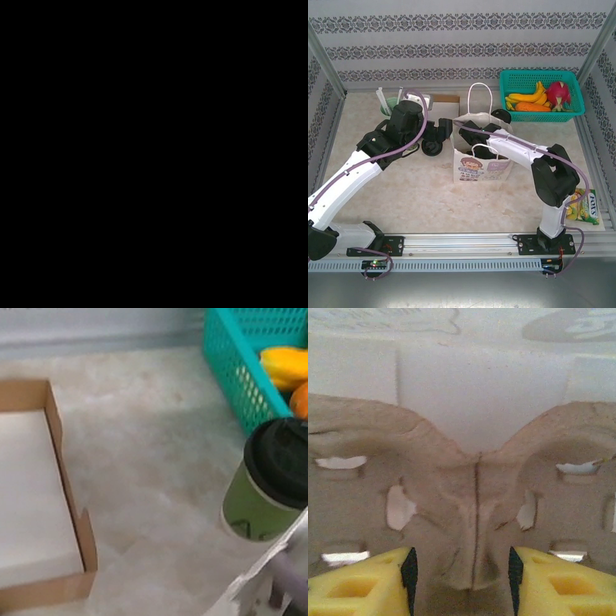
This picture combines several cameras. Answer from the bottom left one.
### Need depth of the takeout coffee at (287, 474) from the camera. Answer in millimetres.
approximately 386 millimetres

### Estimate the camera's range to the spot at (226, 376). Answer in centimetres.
approximately 58.0 centimetres

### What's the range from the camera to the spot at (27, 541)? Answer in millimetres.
approximately 416 millimetres

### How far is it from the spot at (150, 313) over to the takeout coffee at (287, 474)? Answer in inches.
approximately 13.4 inches

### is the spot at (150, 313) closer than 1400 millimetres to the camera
yes

